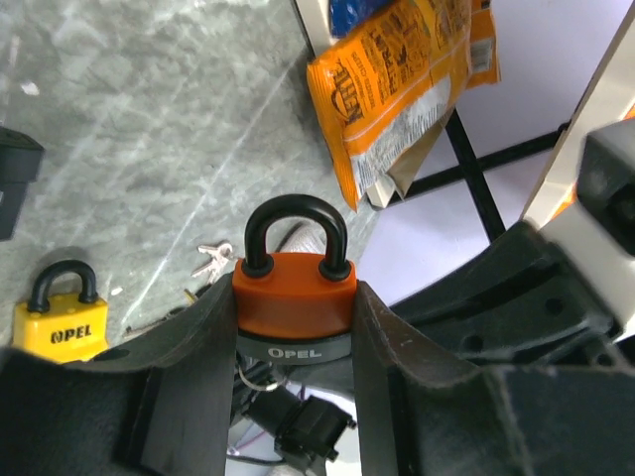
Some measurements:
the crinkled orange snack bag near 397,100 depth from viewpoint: 0.362 m
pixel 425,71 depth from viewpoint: 0.373 m
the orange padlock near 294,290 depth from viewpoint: 0.125 m
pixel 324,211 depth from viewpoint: 0.117 m
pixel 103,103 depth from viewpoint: 0.208 m
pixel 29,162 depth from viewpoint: 0.165 m
